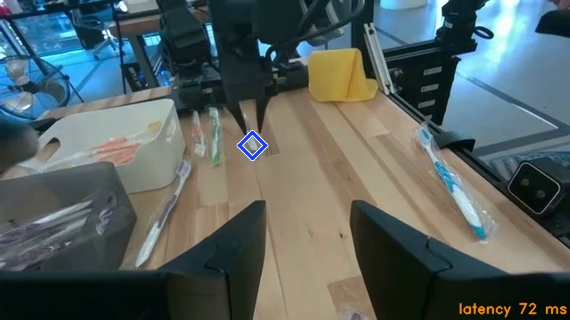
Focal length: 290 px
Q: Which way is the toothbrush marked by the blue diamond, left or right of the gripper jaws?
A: left
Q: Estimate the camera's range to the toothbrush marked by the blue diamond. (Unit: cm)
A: around 46.6 cm
